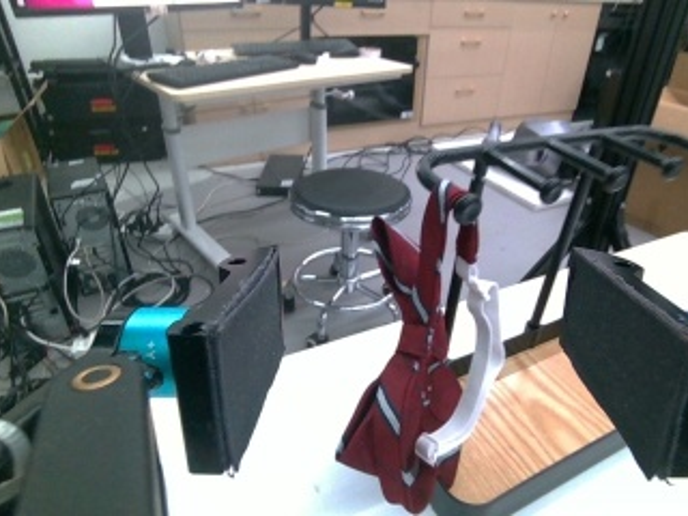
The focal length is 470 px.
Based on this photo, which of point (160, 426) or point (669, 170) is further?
point (160, 426)

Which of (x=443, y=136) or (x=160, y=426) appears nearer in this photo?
(x=160, y=426)

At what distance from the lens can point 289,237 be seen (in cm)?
189.1

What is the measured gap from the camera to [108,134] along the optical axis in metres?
2.45

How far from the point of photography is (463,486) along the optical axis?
0.27 m

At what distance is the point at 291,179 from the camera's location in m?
2.30

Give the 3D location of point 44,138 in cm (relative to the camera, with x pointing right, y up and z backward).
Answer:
(-144.3, 57.7, -235.4)

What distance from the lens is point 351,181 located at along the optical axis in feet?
4.11

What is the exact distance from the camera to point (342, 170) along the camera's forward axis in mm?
1325

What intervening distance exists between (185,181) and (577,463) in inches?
63.06

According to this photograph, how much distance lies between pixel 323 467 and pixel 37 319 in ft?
4.21

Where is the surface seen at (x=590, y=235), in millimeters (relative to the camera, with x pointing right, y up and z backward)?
(727, 67, -1324)

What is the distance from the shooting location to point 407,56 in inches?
103.18

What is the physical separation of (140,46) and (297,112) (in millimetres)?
599

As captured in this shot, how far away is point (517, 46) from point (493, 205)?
4.476 feet

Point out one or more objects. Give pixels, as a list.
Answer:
- white hanger (482, 373)
- dark red striped tie (411, 366)

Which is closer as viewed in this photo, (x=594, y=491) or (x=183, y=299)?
(x=594, y=491)

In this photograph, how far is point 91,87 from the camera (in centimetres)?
233.4
